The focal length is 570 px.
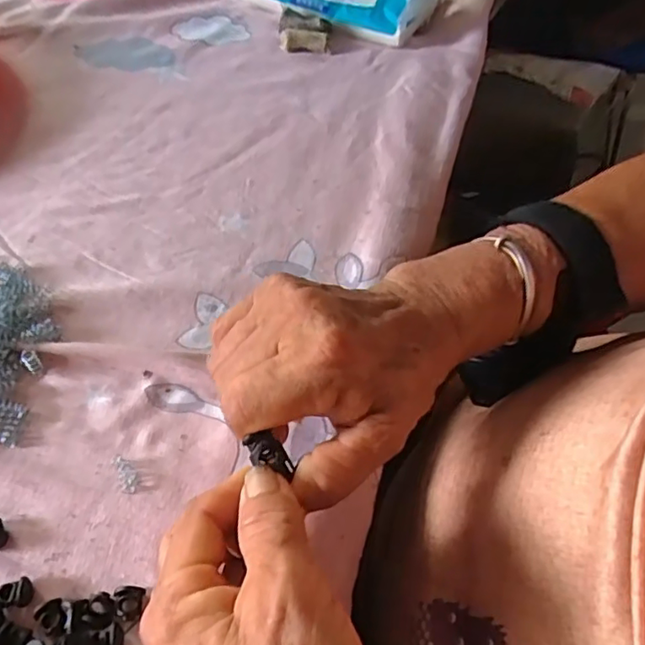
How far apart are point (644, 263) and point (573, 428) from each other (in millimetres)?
114

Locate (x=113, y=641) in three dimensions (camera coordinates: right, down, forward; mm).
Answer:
(-84, 128, 208)

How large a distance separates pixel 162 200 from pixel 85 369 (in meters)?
0.136

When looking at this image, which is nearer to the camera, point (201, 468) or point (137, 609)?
point (137, 609)

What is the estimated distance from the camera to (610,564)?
19.1 cm

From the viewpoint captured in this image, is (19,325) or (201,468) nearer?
(201,468)

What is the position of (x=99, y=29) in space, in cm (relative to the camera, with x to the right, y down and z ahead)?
(-19.1, -24.3, 50.1)

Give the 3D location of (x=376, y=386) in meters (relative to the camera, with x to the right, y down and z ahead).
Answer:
(0.020, 0.026, 0.225)

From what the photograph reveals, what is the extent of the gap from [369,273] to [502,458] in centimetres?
13.6

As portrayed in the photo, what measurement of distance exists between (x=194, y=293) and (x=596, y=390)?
8.25 inches

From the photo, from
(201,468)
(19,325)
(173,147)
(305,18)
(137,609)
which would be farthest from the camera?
(305,18)

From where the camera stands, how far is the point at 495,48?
3.446 ft

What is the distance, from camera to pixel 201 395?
289mm

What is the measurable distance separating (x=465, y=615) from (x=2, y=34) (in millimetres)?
543

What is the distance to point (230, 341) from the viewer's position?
0.807ft

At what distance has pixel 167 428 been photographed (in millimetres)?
275

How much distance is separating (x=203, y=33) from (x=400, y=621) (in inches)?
19.00

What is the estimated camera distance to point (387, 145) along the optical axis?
43.0 cm

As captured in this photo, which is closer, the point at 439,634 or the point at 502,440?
the point at 439,634

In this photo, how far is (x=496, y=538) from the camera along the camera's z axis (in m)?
0.231

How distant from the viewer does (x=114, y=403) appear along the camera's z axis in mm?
281

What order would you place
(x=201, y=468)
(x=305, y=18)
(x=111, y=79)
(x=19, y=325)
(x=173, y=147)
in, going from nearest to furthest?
(x=201, y=468)
(x=19, y=325)
(x=173, y=147)
(x=111, y=79)
(x=305, y=18)

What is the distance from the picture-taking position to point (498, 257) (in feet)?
0.934
